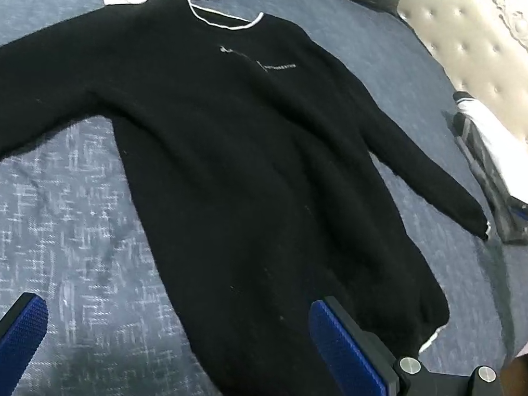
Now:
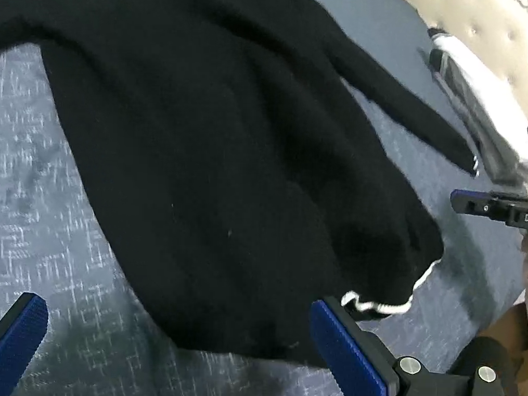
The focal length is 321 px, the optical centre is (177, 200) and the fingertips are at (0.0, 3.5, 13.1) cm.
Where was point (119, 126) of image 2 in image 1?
[187, 210]
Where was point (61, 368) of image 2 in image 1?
out of view
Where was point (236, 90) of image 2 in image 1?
[286, 179]
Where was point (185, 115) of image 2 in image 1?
[243, 203]
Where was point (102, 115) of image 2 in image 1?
[172, 198]
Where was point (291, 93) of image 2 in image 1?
[331, 183]
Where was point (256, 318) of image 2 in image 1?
[289, 371]
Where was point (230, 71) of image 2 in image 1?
[280, 158]
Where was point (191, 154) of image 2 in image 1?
[247, 240]
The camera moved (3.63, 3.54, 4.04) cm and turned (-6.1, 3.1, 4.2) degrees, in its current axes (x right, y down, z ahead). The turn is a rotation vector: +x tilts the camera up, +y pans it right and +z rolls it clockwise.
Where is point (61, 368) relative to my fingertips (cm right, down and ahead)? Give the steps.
In image 1: out of view, so can't triangulate
Estimated depth ~ 15.6 cm
Right of the camera ~ -6.6 cm
Down from the camera ~ 9.6 cm
Offset = (right, down, depth) - fingertips = (-6.6, 9.6, 15.6) - (0.0, 3.5, 13.1) = (-6.6, 6.1, 2.5) cm
Between the fingers? no
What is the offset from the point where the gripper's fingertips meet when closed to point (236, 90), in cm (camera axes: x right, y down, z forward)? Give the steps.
In image 1: (286, 179)
Lens distortion: too large to triangulate
Estimated depth ~ 27.3 cm
Right of the camera ~ 5.4 cm
Down from the camera ~ -9.8 cm
Offset = (right, down, depth) - fingertips = (5.4, -9.8, 27.3) - (0.0, 3.5, 13.1) = (5.4, -13.3, 14.2) cm
Between the fingers? no
